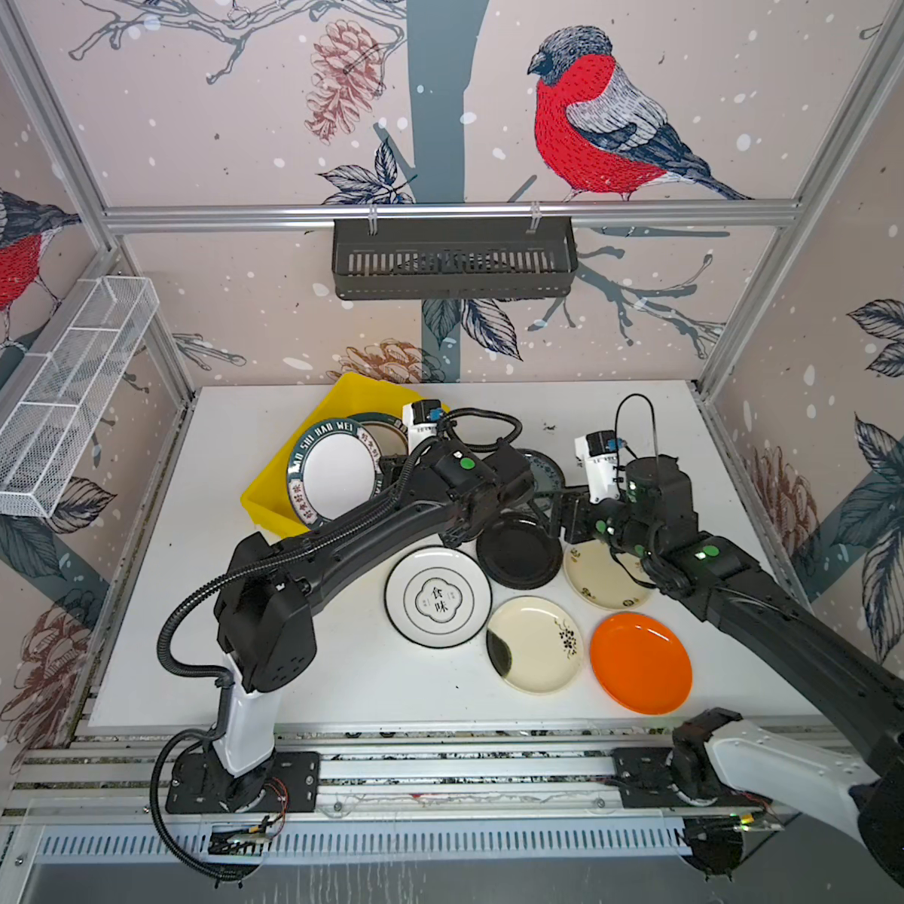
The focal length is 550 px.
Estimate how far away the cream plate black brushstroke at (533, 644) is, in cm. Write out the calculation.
Real size ≈ 15.8 cm
Endpoints: (490, 665), (576, 622)
Size in pixels = sqrt((576 - 490)^2 + (665 - 622)^2) = 96 px
Distance from the camera = focal length * real size / size in pixels = 550 * 15.8 / 96 = 90.5 cm
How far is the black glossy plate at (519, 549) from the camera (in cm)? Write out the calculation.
Real size ≈ 15.2 cm
Endpoints: (475, 549), (563, 549)
Size in pixels = 563 - 475 = 88 px
Distance from the camera = focal length * real size / size in pixels = 550 * 15.2 / 88 = 95.0 cm
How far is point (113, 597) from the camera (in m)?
0.983
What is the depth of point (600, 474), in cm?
72.2
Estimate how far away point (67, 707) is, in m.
0.862
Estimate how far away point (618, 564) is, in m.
0.711
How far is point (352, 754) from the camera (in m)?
0.778
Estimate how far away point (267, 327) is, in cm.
117.5
